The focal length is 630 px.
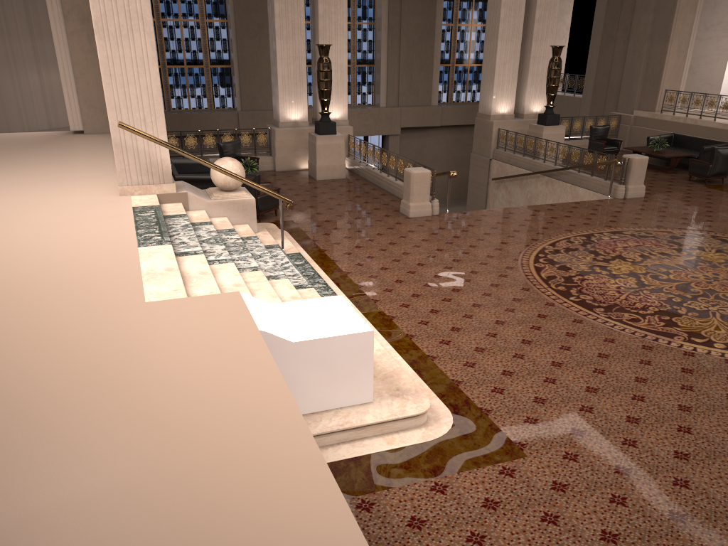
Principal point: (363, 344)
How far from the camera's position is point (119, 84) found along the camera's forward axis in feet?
26.0

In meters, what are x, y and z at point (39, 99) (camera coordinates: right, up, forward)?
(-10.05, 7.59, 19.40)

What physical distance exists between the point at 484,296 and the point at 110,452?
5.58 meters

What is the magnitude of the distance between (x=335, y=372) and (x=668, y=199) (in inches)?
418

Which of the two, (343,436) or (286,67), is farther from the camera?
(286,67)

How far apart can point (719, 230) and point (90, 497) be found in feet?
36.3

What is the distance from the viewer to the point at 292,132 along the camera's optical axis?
14940 millimetres

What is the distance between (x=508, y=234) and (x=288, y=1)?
26.2 feet

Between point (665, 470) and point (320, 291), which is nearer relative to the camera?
point (665, 470)

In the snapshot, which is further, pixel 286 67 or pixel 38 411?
pixel 286 67

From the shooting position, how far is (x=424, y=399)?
17.5ft

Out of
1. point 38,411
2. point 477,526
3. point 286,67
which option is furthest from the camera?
point 286,67

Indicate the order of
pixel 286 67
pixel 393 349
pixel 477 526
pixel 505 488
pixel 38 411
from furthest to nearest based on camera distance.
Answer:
pixel 286 67 → pixel 393 349 → pixel 505 488 → pixel 477 526 → pixel 38 411

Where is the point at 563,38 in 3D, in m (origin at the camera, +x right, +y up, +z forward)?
(6.91, 10.63, 21.69)

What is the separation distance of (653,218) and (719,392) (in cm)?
659

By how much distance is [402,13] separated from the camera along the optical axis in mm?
21380

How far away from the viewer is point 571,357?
6.39 m

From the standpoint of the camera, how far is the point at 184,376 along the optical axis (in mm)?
3990

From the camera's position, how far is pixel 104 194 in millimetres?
8549

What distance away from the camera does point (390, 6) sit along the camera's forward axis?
21.2 m

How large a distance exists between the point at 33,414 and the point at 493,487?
305 cm

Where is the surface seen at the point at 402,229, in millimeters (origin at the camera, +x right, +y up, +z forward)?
(657, 1947, 10615)

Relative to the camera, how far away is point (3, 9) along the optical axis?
18.2 metres
